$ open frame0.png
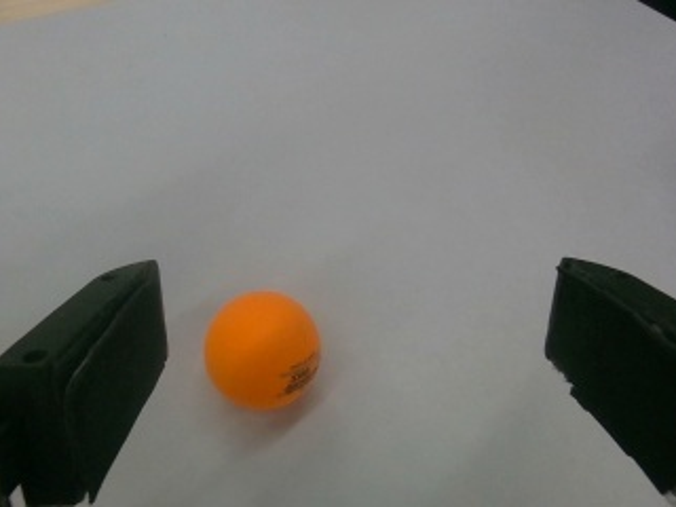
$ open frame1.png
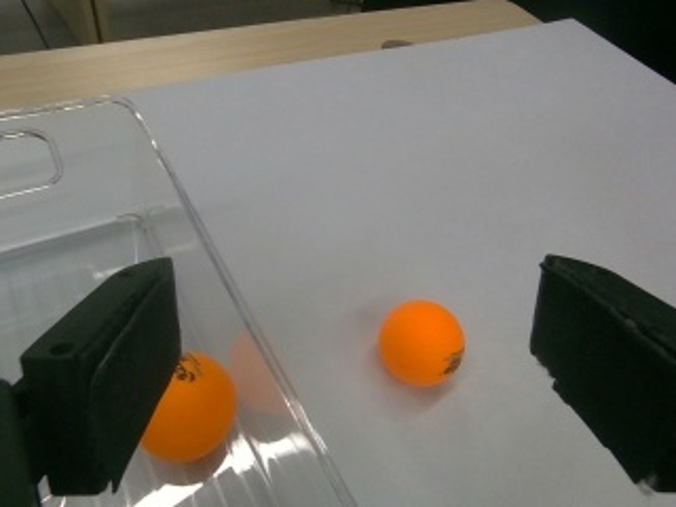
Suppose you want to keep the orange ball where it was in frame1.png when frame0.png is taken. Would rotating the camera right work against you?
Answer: Yes.
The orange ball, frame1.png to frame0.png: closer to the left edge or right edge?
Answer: Left edge.
